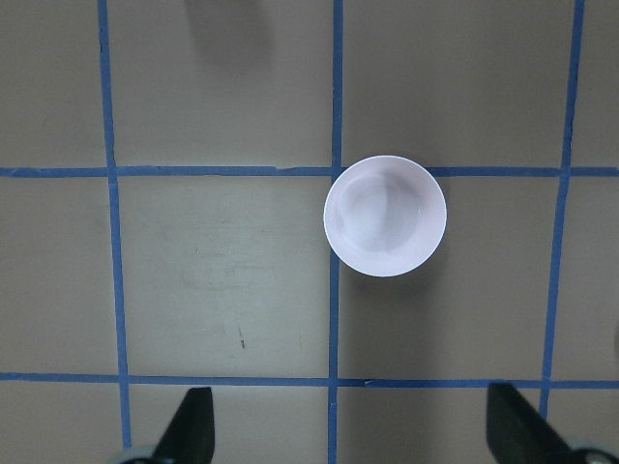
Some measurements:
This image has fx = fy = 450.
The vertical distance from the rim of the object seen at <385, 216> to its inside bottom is 4 cm.
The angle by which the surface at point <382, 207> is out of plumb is 88 degrees.
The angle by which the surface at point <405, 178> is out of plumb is 37 degrees.
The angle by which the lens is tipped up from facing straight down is 10 degrees.
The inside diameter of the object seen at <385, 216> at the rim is 11 cm.
